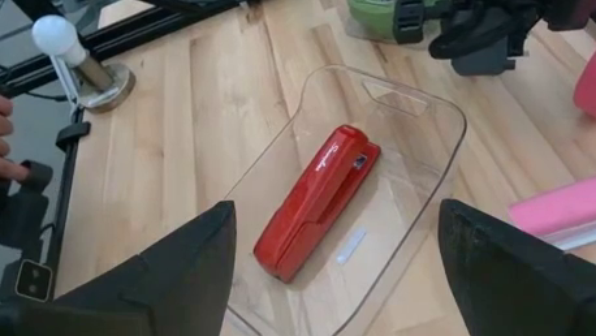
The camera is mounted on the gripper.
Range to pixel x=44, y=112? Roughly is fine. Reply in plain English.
The z-distance from the camera to pixel x=44, y=112 is 30 inches.
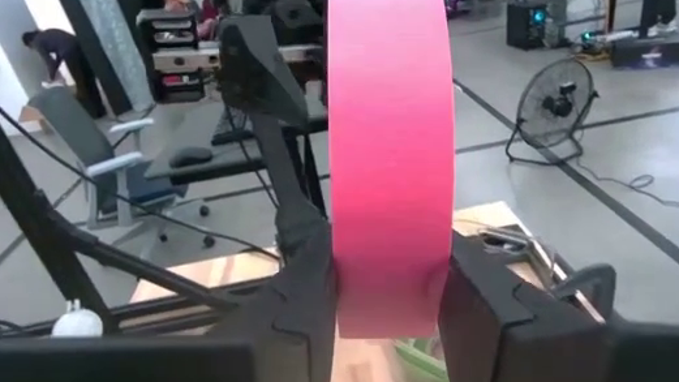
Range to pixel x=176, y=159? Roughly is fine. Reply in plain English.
The z-distance from the camera to pixel x=176, y=159 is 47 inches.
